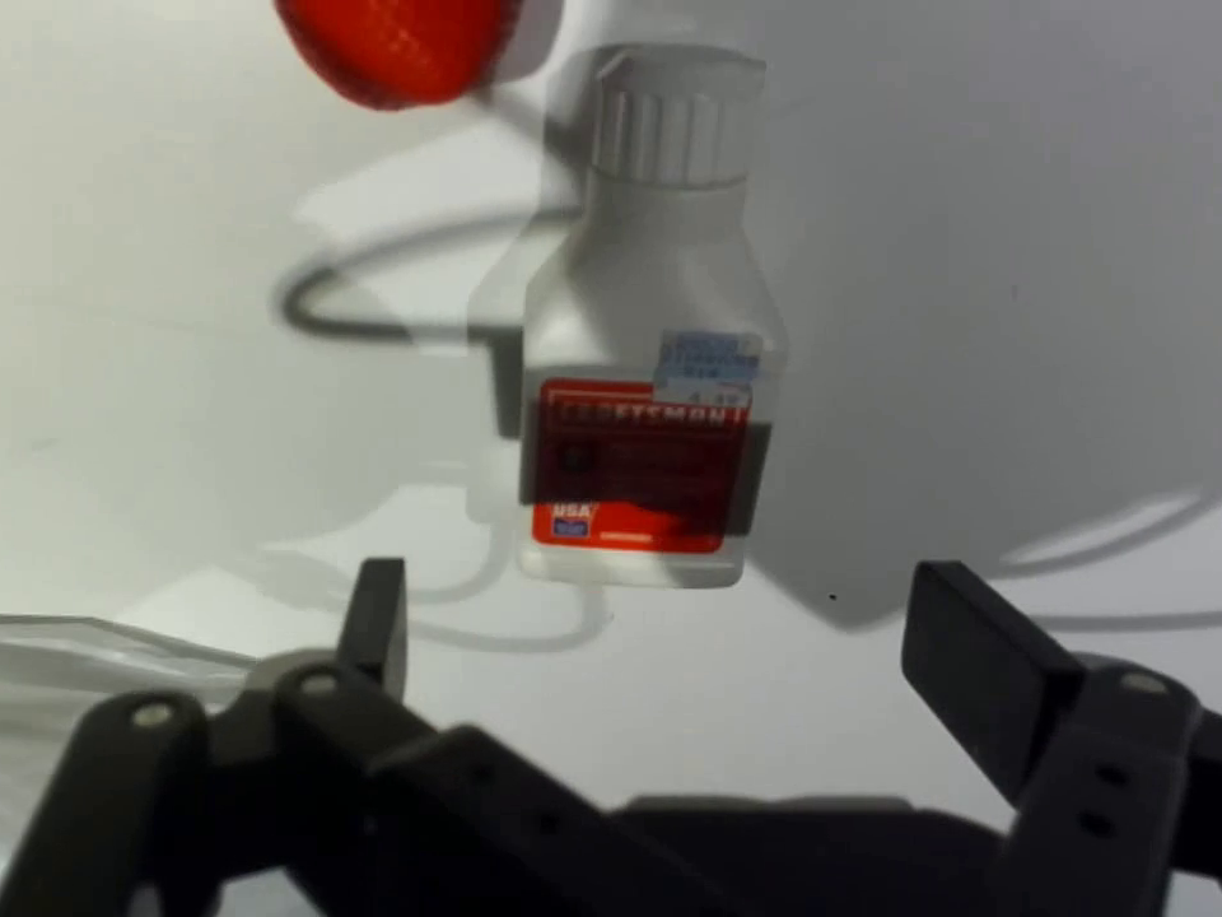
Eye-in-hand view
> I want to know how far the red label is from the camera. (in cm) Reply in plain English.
The camera is separated from the red label by 20.8 cm.
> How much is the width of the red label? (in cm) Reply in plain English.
Width-wise, the red label comes in at 4.5 cm.
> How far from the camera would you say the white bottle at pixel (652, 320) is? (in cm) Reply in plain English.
The white bottle at pixel (652, 320) appears at a camera distance of 19.4 cm.
